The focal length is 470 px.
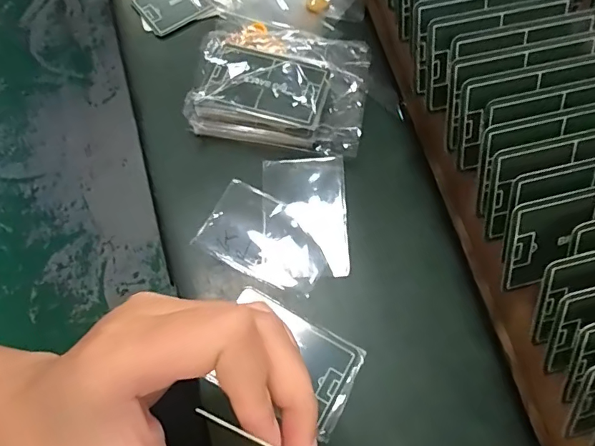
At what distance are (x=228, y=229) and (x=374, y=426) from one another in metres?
0.157

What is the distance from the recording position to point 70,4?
143.2 cm

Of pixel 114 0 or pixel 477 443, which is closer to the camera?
pixel 477 443

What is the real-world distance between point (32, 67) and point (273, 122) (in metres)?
1.318

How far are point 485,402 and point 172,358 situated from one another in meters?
0.200

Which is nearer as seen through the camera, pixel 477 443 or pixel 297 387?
pixel 297 387

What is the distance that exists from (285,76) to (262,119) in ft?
0.116

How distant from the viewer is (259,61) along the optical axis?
34.1 cm

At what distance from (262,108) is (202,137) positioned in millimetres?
52

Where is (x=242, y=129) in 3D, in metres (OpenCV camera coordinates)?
(-0.039, -0.068, 0.339)

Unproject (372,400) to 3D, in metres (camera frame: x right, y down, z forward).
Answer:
(0.046, 0.108, 0.281)

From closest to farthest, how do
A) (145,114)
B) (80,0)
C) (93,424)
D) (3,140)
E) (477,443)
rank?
(93,424), (477,443), (145,114), (3,140), (80,0)

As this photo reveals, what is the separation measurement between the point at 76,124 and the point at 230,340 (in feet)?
4.233

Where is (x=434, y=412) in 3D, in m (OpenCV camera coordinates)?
(0.080, 0.111, 0.270)

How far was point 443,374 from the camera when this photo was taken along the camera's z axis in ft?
0.913

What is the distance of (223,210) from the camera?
1.076ft

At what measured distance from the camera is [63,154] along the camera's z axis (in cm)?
123.9

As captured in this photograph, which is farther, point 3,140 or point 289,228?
point 3,140

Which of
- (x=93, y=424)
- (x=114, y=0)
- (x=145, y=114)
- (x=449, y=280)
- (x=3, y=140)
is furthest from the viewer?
(x=3, y=140)

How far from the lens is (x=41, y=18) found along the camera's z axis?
142.6 centimetres

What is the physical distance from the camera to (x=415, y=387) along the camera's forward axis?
27.9cm

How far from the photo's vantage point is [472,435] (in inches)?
10.27

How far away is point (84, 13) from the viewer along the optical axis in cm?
143.1
